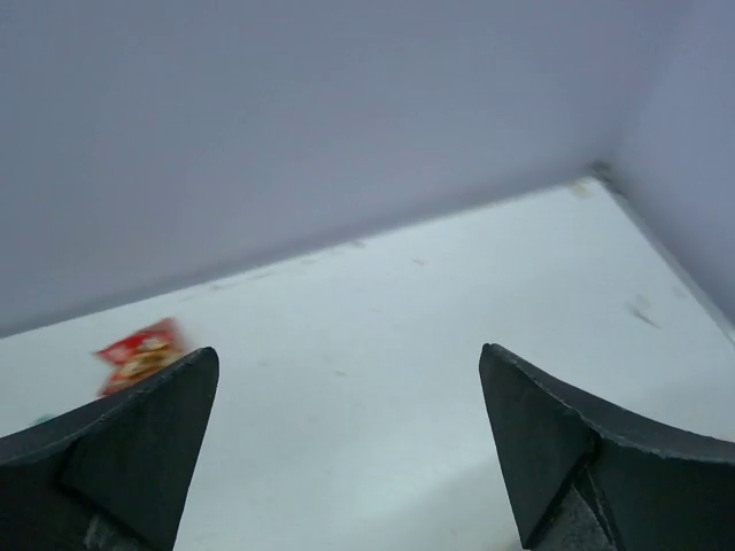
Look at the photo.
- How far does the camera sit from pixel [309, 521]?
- 0.505 m
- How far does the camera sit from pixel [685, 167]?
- 0.664 m
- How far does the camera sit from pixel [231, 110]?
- 0.482 m
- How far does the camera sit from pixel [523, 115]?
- 0.639 m
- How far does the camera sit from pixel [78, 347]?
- 0.630 m
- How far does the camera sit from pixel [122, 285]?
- 0.642 m
